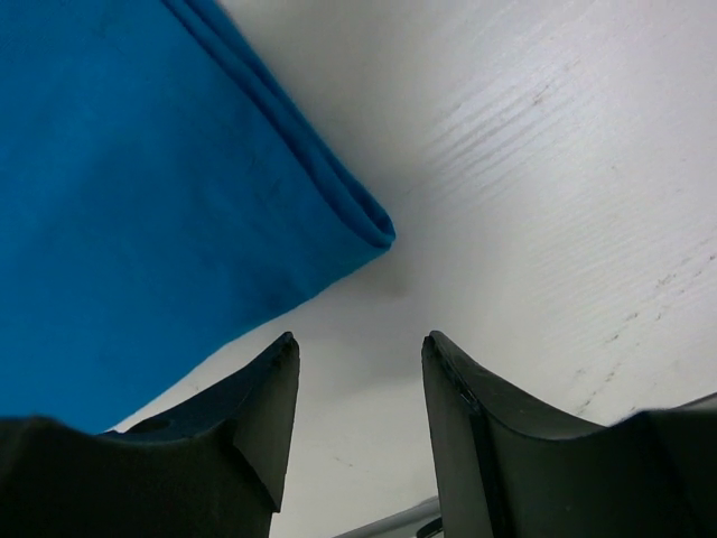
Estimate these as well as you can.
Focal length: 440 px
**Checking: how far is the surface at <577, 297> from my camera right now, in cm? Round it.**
17 cm

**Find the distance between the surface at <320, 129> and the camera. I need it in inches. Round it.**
5 in

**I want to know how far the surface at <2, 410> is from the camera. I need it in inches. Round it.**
8 in

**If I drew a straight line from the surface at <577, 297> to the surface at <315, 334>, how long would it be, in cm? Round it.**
10 cm

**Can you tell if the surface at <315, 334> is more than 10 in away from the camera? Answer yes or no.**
No

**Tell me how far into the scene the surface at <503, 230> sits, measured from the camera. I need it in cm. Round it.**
15 cm

